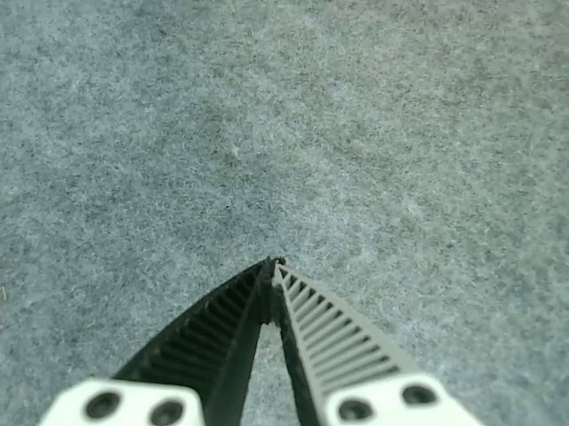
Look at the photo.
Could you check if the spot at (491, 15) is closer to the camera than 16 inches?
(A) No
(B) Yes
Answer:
B
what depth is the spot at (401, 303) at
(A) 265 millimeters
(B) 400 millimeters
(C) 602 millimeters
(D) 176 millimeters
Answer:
D
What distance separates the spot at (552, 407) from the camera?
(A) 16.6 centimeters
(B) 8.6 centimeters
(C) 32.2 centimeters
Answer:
A
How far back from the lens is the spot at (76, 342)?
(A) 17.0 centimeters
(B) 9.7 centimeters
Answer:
A
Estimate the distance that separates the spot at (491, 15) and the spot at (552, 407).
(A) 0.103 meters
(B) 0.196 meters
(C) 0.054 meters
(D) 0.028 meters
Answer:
B
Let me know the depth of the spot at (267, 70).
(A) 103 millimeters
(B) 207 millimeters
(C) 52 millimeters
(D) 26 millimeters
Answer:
B
